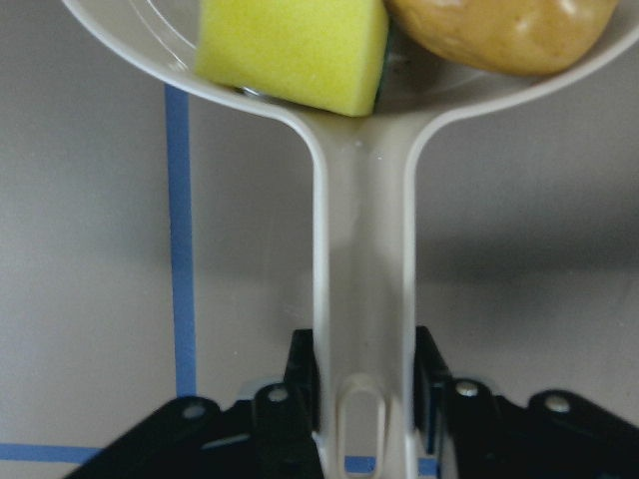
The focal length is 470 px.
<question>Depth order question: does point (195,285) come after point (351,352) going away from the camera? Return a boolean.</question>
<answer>true</answer>
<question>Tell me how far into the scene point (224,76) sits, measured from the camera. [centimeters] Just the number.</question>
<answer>15.4</answer>
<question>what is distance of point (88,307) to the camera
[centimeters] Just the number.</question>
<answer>21.8</answer>
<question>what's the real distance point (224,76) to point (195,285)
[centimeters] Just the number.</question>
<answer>10.1</answer>
